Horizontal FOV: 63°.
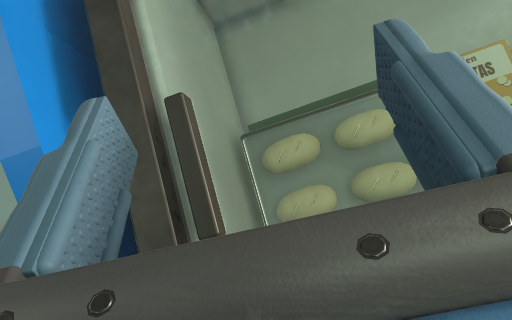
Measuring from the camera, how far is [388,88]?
0.134m

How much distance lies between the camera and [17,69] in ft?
1.424

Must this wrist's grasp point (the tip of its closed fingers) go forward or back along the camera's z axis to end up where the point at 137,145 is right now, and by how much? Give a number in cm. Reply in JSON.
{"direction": "forward", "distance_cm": 29.8}

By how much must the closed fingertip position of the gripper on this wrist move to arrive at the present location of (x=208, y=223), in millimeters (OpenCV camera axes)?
(-44, 88, 266)

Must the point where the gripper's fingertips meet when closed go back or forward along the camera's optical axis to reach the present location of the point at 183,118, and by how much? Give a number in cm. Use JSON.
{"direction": "forward", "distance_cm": 28.9}

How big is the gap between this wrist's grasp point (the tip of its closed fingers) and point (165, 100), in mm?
314

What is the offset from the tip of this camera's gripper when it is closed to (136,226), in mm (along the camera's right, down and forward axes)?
(-122, 94, 284)

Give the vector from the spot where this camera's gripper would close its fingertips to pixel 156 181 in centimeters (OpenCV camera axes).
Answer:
(-10.1, 4.7, 28.7)

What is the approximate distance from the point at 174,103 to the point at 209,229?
140mm

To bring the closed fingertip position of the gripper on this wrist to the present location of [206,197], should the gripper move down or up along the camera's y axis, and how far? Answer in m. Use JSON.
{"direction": "down", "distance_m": 0.062}

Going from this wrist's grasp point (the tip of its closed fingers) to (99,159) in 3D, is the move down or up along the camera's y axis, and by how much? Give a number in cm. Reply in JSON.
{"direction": "down", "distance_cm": 2.4}

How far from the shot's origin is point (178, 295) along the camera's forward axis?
63 millimetres

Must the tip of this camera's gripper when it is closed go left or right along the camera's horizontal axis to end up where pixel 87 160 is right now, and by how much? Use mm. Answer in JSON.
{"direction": "left", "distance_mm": 45}

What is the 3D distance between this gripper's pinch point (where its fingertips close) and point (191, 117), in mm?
304

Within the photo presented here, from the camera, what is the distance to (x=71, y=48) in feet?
1.819

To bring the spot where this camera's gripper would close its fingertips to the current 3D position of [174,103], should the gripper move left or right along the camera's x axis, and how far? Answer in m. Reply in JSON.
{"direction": "left", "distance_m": 0.084}

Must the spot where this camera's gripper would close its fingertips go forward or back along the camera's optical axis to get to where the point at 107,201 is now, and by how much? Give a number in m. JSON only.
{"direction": "back", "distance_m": 0.021}

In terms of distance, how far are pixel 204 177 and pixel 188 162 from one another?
24mm

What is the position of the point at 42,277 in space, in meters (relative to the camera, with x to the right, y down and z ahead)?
(-0.038, 0.021, 0.073)
